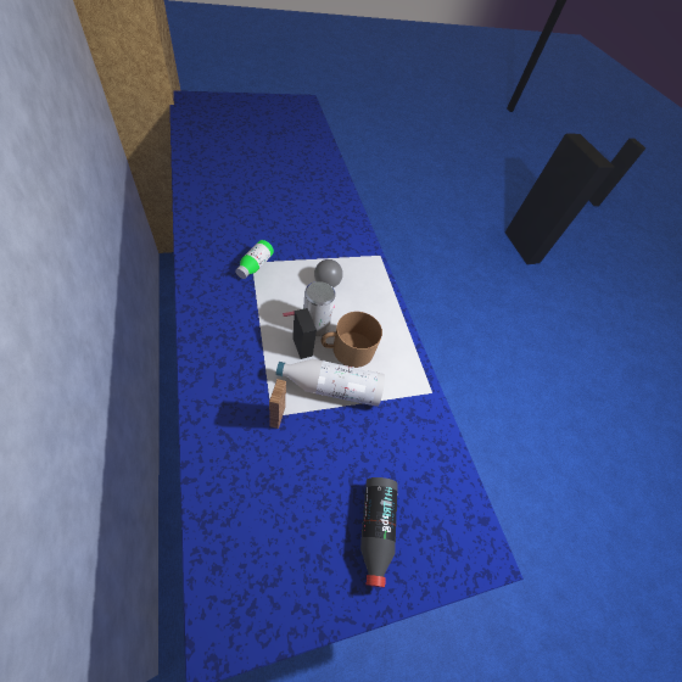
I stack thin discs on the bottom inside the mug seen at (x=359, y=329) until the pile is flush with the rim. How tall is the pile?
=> 7.7 cm
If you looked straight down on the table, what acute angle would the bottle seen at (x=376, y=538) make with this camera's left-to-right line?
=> 83°
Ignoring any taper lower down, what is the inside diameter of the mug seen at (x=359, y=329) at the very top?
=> 9.7 cm
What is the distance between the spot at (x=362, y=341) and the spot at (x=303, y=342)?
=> 16.2 cm
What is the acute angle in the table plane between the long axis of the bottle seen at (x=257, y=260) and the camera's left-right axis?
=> 64°
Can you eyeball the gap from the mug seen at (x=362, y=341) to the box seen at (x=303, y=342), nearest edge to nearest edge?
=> 1.9 cm
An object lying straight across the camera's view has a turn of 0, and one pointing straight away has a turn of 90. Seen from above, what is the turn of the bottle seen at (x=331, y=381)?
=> 9°
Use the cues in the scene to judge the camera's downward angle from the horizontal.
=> 55°
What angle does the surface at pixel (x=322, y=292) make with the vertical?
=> 90°
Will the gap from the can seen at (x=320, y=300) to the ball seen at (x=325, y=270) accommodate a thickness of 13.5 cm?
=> nope
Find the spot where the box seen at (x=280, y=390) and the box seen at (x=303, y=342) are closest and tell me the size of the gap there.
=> 12.1 cm
